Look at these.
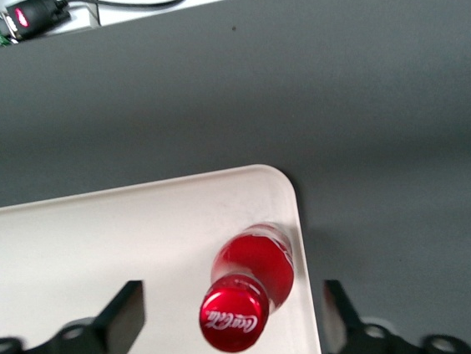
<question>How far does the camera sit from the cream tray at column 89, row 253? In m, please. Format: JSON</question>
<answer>{"answer_m": 0.32}</answer>
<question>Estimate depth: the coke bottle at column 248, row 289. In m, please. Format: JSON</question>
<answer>{"answer_m": 0.15}</answer>
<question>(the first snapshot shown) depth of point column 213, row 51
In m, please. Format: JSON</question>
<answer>{"answer_m": 0.33}</answer>
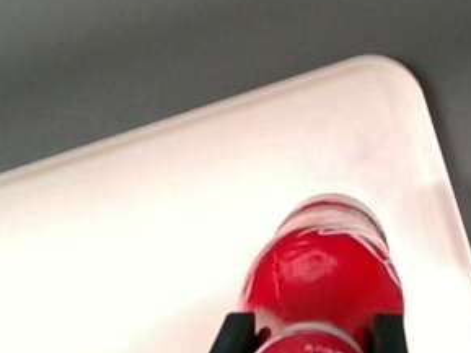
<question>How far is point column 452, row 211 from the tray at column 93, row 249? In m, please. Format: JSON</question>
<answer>{"answer_m": 0.23}</answer>
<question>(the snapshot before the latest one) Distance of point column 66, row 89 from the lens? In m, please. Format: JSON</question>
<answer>{"answer_m": 0.34}</answer>
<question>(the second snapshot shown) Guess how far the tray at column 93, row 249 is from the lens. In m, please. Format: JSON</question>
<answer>{"answer_m": 0.43}</answer>
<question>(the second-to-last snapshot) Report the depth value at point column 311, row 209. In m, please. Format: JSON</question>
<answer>{"answer_m": 0.30}</answer>
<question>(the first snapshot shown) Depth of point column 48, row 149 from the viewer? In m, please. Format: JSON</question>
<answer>{"answer_m": 0.34}</answer>
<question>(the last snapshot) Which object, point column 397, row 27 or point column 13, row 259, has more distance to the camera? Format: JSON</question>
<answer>{"answer": "point column 13, row 259"}</answer>
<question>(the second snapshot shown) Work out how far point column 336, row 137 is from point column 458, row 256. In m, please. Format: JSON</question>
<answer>{"answer_m": 0.10}</answer>
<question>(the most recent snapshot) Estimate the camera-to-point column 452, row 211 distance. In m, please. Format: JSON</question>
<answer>{"answer_m": 0.37}</answer>
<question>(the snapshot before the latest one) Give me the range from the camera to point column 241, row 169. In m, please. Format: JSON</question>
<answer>{"answer_m": 0.31}</answer>
